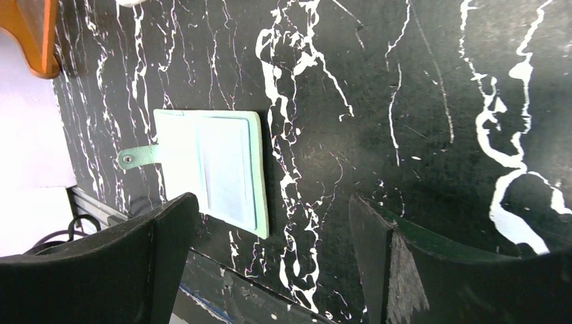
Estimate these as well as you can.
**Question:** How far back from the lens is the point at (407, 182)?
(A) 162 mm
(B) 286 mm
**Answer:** (A)

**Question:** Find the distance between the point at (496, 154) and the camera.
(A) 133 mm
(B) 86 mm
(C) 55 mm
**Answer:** (A)

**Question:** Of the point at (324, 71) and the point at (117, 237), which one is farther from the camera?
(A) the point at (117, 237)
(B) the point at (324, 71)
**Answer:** (B)

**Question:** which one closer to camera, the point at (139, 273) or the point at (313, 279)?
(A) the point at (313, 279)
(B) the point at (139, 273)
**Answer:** (B)

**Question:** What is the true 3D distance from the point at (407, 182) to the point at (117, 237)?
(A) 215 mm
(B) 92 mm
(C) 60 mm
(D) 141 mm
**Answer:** (D)

